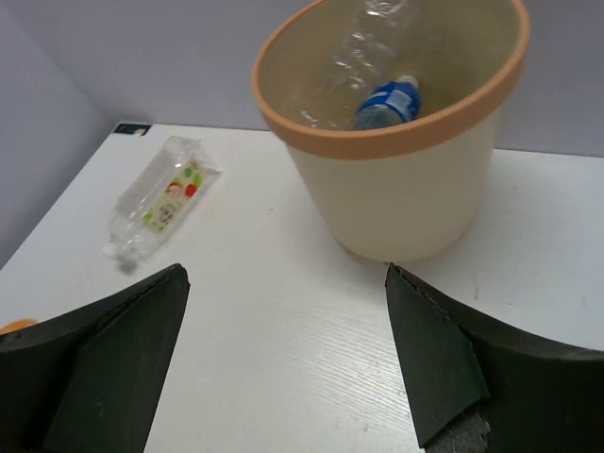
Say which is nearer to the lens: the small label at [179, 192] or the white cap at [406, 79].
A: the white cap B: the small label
A: the white cap
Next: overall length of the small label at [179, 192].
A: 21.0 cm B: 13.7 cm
B: 13.7 cm
